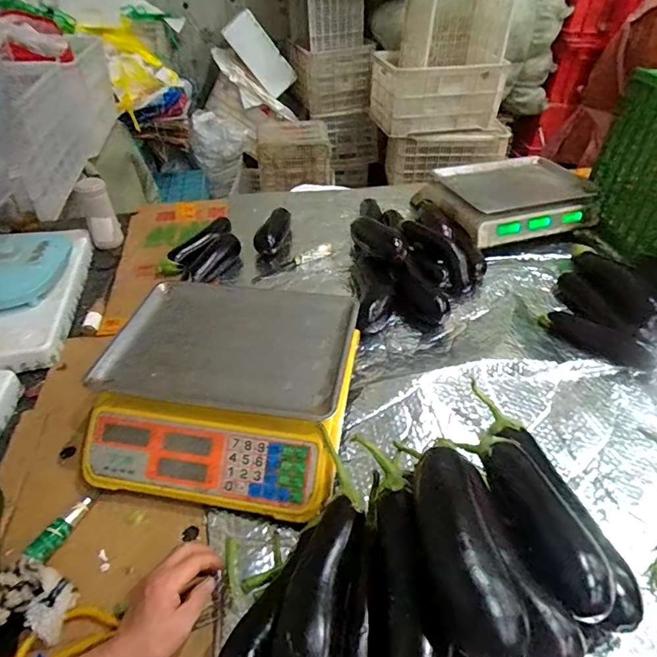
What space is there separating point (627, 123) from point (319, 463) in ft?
3.47

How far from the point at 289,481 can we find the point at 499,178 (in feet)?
3.24

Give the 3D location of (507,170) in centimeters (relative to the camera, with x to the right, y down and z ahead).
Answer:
(47.0, -41.3, 121.1)

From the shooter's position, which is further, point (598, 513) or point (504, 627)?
point (598, 513)

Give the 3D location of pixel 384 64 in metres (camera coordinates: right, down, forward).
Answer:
(0.301, -1.416, 2.456)

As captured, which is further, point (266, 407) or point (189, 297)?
point (189, 297)

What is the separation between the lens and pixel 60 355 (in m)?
0.82

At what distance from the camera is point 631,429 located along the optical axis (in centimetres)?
68.4

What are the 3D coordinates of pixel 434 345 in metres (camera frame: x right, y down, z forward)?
(0.186, 0.031, 0.814)

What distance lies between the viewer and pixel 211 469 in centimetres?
58.2

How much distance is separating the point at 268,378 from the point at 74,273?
0.63m

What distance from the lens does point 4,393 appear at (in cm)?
74.8

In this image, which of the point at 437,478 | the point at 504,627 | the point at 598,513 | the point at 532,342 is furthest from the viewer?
the point at 532,342

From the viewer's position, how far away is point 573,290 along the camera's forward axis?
0.91 metres

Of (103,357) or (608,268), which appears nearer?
(103,357)

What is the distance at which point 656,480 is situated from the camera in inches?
24.47

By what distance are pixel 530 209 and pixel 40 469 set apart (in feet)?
3.52

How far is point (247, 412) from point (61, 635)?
0.31 m

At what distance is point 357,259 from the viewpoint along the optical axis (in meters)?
1.03

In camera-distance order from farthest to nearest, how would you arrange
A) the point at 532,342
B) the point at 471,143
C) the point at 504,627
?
the point at 471,143 → the point at 532,342 → the point at 504,627

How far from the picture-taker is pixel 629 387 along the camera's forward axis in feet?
2.46

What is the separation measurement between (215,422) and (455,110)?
245.3cm

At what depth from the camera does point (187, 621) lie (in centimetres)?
45.8
